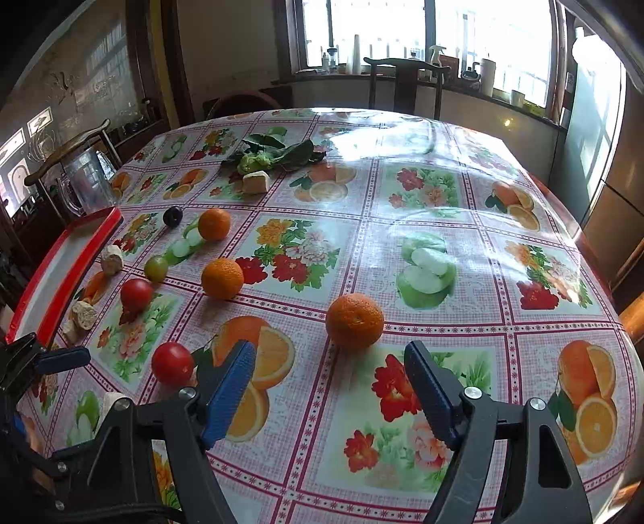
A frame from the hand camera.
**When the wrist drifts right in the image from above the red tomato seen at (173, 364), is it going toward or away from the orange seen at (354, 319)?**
Toward

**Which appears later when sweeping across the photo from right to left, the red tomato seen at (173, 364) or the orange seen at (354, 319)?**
The red tomato

